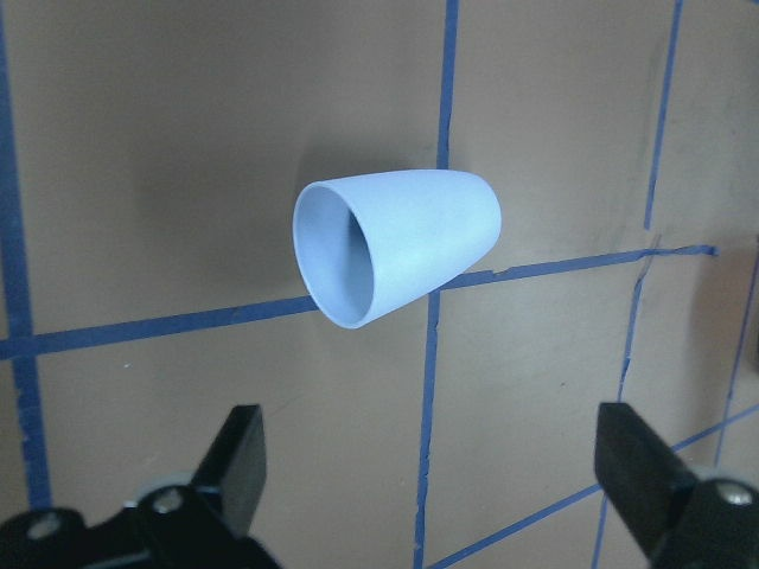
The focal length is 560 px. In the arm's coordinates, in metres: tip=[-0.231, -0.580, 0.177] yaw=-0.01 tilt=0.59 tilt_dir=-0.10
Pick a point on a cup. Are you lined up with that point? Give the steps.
Cup: pixel (383, 237)
Spot straight below the gripper: (232, 286)
Error right in the picture ≈ 0.054 m
Error up in the picture ≈ 0.032 m
Picture right, in the arm's axes = (cos(yaw), sin(yaw)) = (cos(-0.01), sin(-0.01)) = (1.000, -0.010)
Picture up, in the arm's axes = (-sin(yaw), cos(yaw)) = (0.010, 1.000)
Move = error right × picture right + error up × picture up = 0.054 × (1.000, -0.010) + 0.032 × (0.010, 1.000) = (0.054, 0.031) m
Target = tip + move = (-0.231, -0.580) + (0.054, 0.031) = (-0.177, -0.549) m
Length of the move = √(0.054² + 0.031²) = 0.062 m
Lined up (within 0.02 m)? 0.062 ≥ 0.02, so no
